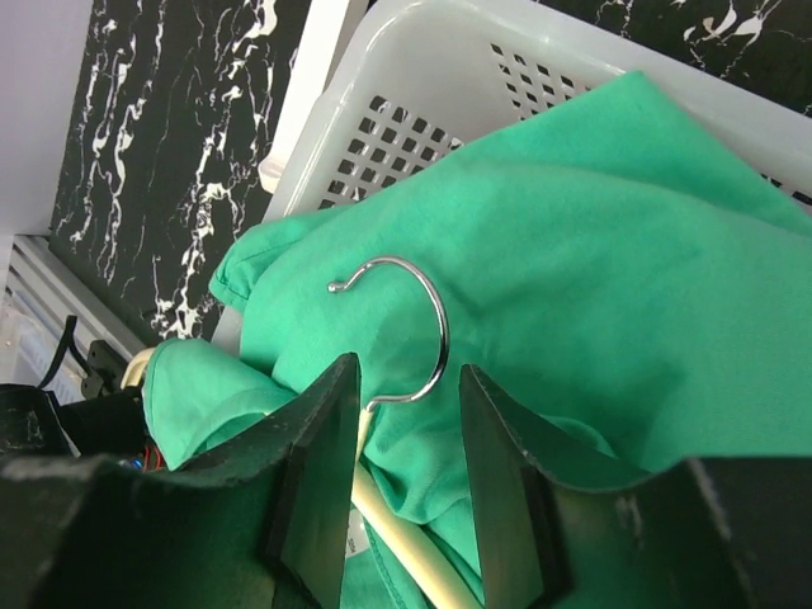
How far ahead, along the approach direction, is the green cloth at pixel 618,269 from the gripper fingers?
0.008 metres
how far left-right is the green cloth relative to the hand
right by 0.055 metres
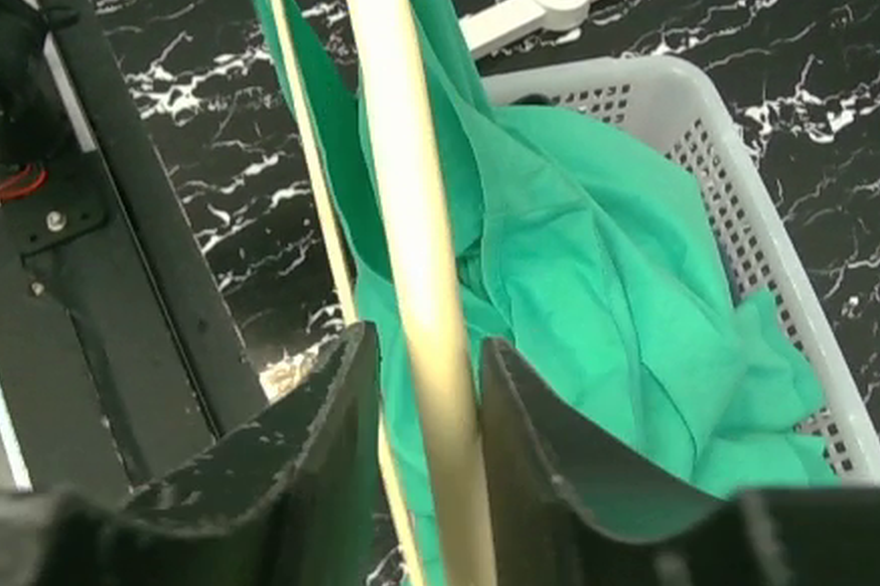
How far ahead, along the approach direction, is the green cloth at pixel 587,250 from the gripper fingers?
0.176 metres
how far left-right is the green cloth relative to the hand
right by 0.082 metres
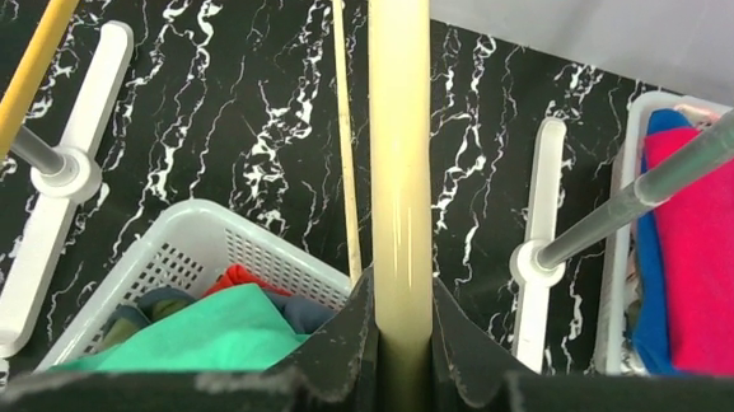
How far ahead, along the approach direction, is the green cloth at pixel 233,331 from the gripper fingers?
0.101 metres
how far left-right is the green cloth at pixel 233,331 relative to the hand
left by 0.135 metres
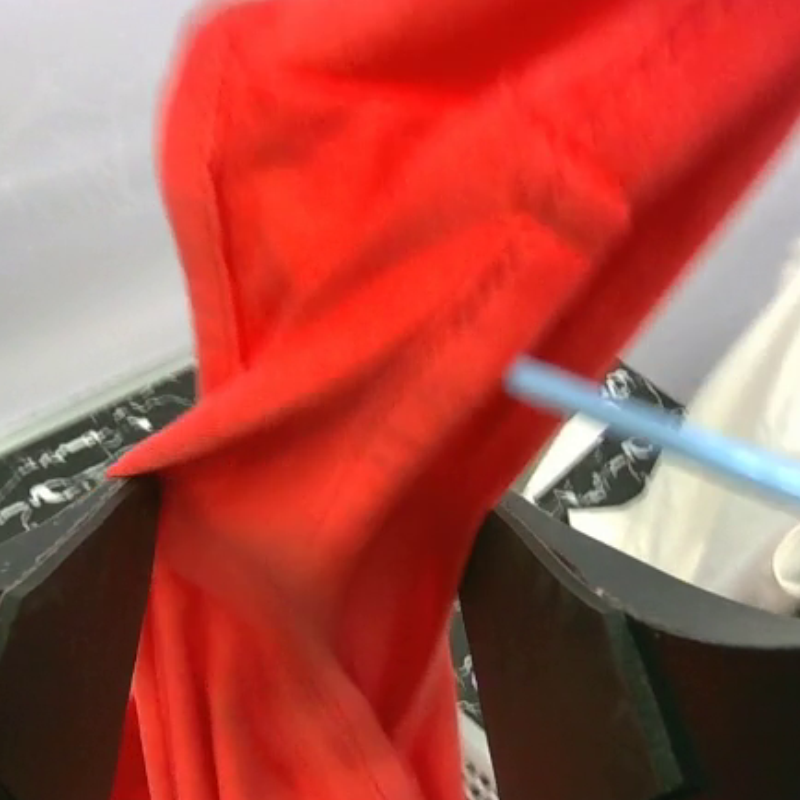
How far ahead, along the approach direction, is the white garment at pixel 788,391 from the gripper fingers?
0.179 metres
how far left-right is the white garment relative to the hand
right by 0.281 metres
